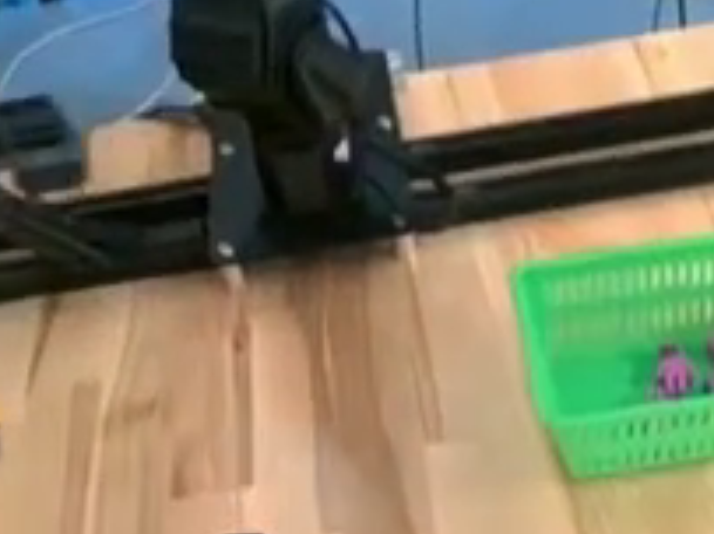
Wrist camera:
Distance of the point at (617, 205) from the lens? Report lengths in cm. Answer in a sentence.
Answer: Seen from the camera, the point at (617, 205) lies at a depth of 70.2 centimetres.
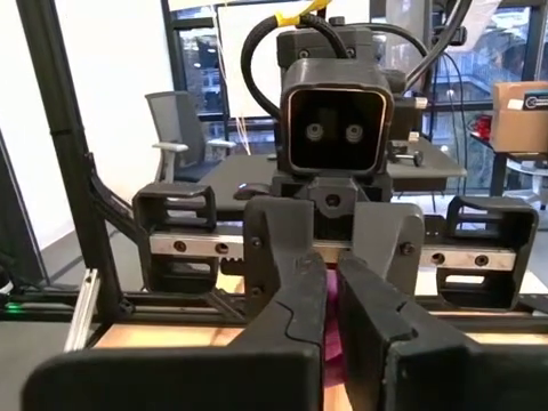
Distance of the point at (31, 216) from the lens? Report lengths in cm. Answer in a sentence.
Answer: Seen from the camera, the point at (31, 216) lies at a depth of 262.1 centimetres.
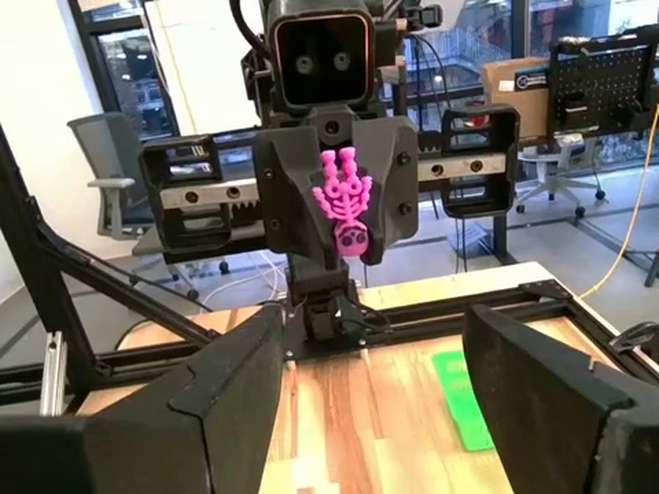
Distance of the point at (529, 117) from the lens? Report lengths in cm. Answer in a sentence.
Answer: Seen from the camera, the point at (529, 117) lies at a depth of 211.9 centimetres.
